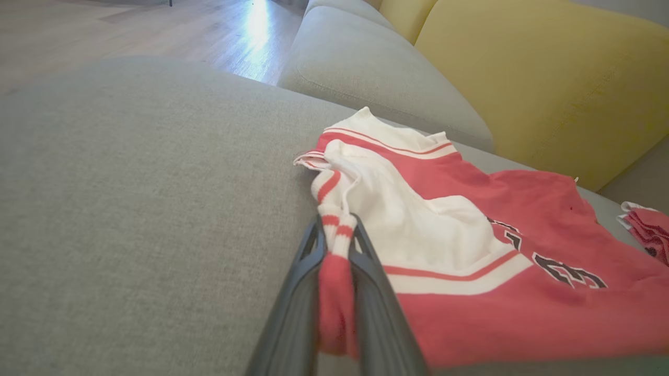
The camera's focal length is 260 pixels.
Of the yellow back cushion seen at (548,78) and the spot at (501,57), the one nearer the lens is the yellow back cushion seen at (548,78).
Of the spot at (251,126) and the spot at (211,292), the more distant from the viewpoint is the spot at (251,126).
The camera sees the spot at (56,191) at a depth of 6.0in.
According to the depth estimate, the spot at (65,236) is 5.4in from the camera.
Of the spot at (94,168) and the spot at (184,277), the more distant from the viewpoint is the spot at (94,168).
